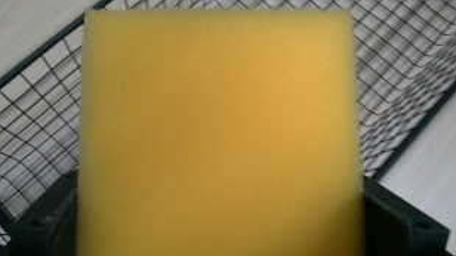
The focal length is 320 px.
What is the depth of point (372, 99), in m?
0.227
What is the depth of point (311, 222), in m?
0.073
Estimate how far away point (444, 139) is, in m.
0.222
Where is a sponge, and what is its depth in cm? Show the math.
Pixel: (216, 170)
Opposite edges: (79, 175), (360, 175)
Apparent size = 360 − 79 = 281 px
Physical size ≈ 6.6 cm
Distance from the camera = focal length × physical size ÷ apparent size = 320 × 6.6 ÷ 281 = 7.5 cm
